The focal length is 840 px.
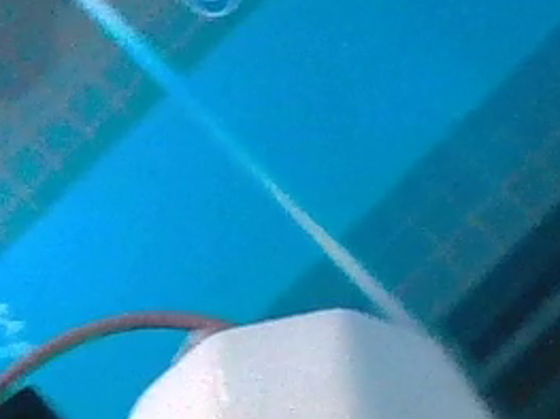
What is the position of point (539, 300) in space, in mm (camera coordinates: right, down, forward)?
(224, 79, 697)

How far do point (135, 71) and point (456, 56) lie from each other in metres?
0.275

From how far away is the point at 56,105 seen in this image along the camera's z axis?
74.1 centimetres

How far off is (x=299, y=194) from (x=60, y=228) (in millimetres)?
204

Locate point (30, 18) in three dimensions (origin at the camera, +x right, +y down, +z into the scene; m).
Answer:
(-0.209, -0.161, 0.748)

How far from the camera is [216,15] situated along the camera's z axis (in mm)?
736

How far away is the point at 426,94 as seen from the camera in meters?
0.718

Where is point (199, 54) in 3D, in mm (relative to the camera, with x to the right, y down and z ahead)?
(-67, -131, 735)

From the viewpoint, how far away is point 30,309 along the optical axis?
0.731 m

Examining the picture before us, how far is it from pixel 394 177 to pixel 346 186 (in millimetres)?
43

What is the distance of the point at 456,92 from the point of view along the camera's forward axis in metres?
0.716

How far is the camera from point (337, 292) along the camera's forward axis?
71.0cm

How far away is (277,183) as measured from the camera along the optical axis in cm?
72.1

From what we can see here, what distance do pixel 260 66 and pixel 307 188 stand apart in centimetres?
11.1

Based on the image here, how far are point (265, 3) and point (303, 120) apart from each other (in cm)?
10.6

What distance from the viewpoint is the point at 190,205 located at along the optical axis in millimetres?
726

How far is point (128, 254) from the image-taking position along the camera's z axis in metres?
0.727

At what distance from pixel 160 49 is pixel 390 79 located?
0.198 meters
